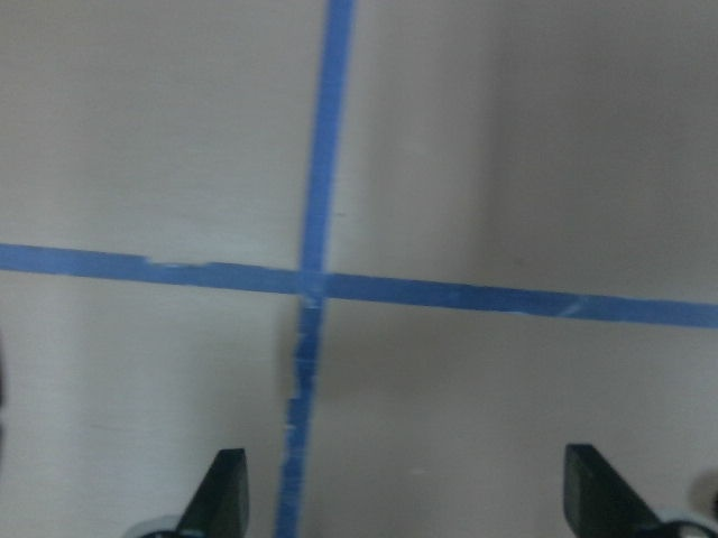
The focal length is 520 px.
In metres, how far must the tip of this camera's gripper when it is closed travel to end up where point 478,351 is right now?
0.064

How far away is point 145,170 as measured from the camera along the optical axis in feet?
0.641

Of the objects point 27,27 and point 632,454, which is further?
point 632,454

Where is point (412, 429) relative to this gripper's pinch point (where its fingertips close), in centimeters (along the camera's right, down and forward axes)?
(0.8, 0.7, 5.2)

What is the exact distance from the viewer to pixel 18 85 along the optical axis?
19.0cm

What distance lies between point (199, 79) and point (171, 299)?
8.4 centimetres

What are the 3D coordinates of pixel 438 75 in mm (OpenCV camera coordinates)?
(28, -73, 194)

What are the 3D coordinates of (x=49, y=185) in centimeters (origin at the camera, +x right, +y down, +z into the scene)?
(-11.7, -3.2, 19.5)

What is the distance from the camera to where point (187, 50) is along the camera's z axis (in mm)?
190

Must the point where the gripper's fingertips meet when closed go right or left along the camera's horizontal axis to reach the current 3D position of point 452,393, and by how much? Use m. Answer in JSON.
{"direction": "right", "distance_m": 0.024}

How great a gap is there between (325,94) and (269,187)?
0.040 meters

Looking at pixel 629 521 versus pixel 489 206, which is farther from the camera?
pixel 489 206

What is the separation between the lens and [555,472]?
0.216 m

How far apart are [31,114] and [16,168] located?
0.021 metres

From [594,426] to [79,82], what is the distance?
0.241m

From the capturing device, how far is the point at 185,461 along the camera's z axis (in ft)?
0.692

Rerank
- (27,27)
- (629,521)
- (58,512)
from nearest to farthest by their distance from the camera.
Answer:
(629,521), (27,27), (58,512)

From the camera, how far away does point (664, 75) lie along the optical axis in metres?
0.196

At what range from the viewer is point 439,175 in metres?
0.199

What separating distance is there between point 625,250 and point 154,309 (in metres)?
0.186

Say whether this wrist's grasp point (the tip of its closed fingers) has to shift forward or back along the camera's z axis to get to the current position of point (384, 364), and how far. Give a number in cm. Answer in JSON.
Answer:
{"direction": "forward", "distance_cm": 4.8}

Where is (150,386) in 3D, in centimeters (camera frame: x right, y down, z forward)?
(-8.4, 4.6, 20.6)

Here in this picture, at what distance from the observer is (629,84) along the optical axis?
0.196 metres

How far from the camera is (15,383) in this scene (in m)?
0.205

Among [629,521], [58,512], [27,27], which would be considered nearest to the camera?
[629,521]

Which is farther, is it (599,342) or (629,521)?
(599,342)

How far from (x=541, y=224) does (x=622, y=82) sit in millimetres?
61
